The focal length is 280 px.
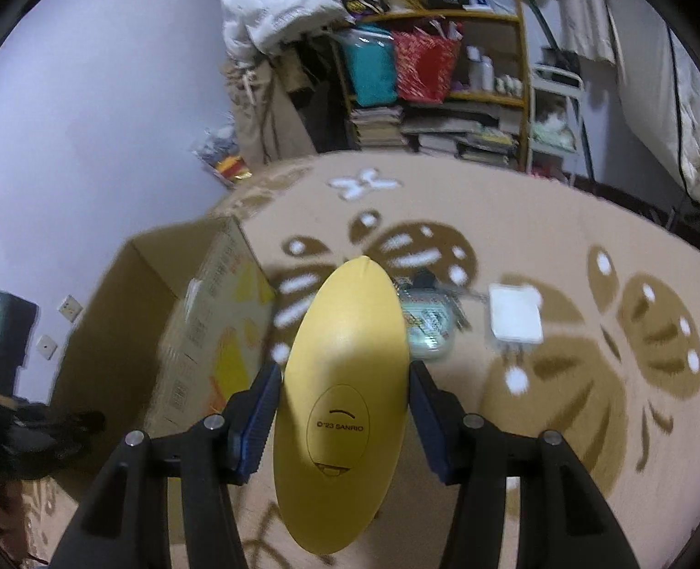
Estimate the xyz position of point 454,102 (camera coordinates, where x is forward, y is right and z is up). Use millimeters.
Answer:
(811, 375, 651)

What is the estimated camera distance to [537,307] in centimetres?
19.4

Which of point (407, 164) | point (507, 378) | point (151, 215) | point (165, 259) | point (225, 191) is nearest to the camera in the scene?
point (507, 378)

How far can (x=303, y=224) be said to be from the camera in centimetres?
34.9

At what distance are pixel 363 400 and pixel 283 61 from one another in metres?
1.17

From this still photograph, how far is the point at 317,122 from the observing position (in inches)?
41.13

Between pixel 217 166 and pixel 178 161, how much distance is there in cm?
18.3

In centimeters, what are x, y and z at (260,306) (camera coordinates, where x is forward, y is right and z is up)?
(24.5, -8.1, -1.9)

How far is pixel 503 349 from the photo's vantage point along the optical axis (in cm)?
19.9

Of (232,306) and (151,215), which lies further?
(151,215)

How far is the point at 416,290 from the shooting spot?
0.23 metres

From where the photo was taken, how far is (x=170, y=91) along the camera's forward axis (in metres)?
0.79

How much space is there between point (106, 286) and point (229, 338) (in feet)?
0.48

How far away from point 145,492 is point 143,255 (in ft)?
0.90

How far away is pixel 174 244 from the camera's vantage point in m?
0.23

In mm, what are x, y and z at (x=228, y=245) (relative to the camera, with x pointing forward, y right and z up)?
(193, -89, 29)

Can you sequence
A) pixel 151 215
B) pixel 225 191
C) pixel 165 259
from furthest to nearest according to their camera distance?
pixel 225 191 > pixel 151 215 > pixel 165 259

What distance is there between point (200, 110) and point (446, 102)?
3.305 feet

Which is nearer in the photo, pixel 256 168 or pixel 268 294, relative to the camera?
pixel 268 294

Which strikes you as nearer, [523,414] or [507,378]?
[523,414]

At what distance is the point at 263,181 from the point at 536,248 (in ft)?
1.61

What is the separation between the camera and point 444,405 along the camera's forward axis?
83 mm

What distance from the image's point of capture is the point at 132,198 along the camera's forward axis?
2.741 feet
